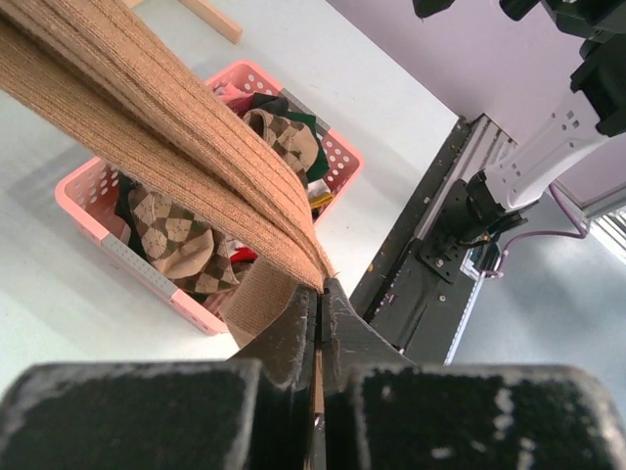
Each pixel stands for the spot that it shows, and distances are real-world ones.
Point (311, 297) and point (478, 29) are 79.3 cm apart.
Comparing how far point (132, 39) and point (400, 231) are from the camera, the nearer is point (132, 39).
The camera depth at point (458, 319) is 60.4 cm.
Out of point (323, 197) and point (336, 246), closest to the camera is point (323, 197).
Between point (478, 29) and point (311, 297), the one that lies farther from the camera is point (478, 29).
Point (323, 197) and point (400, 231) are 19.5 cm apart.
Measured point to point, point (336, 246) and point (458, 319) are 21.0 cm apart.
